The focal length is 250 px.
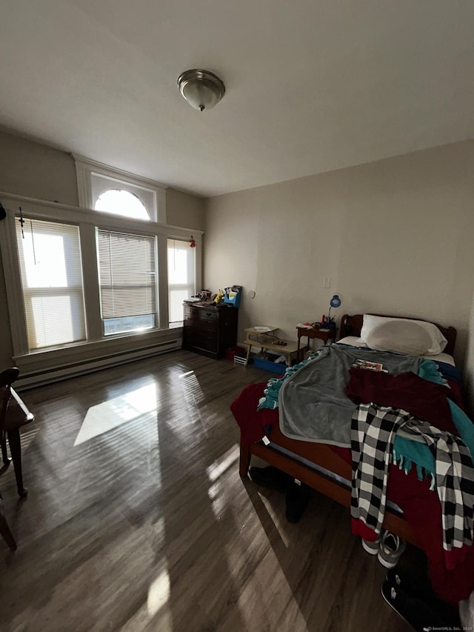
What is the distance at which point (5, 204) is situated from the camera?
2590mm

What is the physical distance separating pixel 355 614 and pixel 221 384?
7.40 feet

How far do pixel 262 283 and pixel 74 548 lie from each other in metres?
3.43

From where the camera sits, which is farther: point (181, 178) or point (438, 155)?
point (181, 178)

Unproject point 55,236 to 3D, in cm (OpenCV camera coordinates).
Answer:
(-214, -93, 299)

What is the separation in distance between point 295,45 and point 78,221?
2.82 metres

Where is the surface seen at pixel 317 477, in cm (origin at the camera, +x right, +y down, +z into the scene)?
(44, 88, 138)

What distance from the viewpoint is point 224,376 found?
3.42m

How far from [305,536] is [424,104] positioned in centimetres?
300

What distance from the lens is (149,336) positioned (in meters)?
4.06

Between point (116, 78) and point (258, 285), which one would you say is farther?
point (258, 285)

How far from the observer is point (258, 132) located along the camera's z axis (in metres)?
2.36

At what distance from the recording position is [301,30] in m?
1.36

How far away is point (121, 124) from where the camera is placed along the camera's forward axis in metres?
2.29

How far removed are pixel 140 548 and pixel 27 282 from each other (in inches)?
113

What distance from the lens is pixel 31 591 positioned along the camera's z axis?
3.62ft

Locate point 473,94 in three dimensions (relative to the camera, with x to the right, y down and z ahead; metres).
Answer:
(1.66, -1.55, 1.78)

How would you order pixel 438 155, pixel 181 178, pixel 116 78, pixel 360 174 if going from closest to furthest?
pixel 116 78 < pixel 438 155 < pixel 360 174 < pixel 181 178

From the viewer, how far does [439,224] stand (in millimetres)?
2582

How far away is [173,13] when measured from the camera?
4.24 feet

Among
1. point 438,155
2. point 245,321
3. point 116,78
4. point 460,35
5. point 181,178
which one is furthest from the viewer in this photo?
point 245,321

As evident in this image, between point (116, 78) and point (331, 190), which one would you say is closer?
point (116, 78)

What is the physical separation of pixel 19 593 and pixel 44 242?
3012 millimetres
